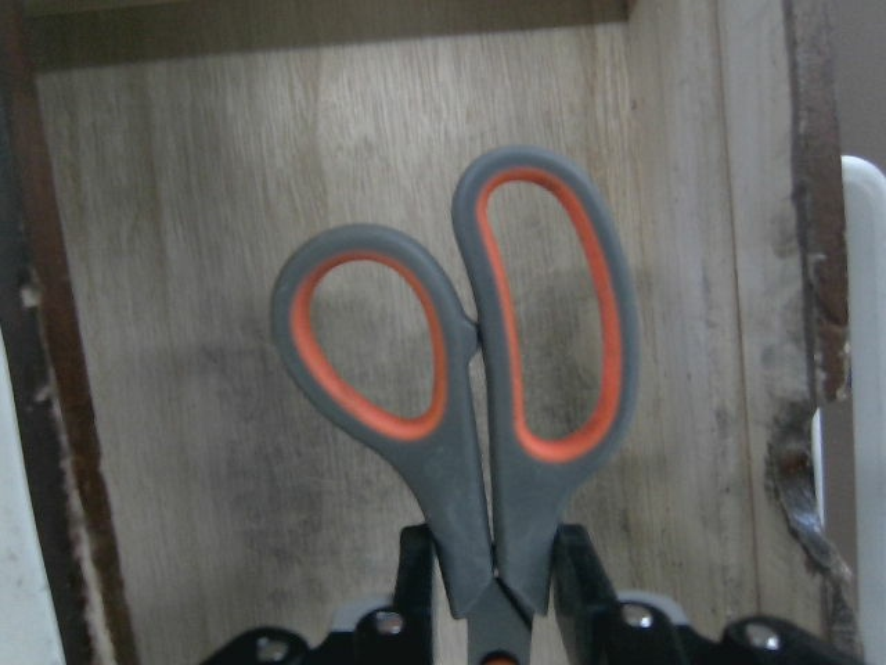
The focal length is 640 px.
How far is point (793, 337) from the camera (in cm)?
15.3
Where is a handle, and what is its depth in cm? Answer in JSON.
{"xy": [551, 467], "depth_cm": 14.5}
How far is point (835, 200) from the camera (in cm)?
14.3
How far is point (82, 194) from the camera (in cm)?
19.7
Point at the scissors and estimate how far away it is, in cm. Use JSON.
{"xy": [496, 578], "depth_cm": 15.0}
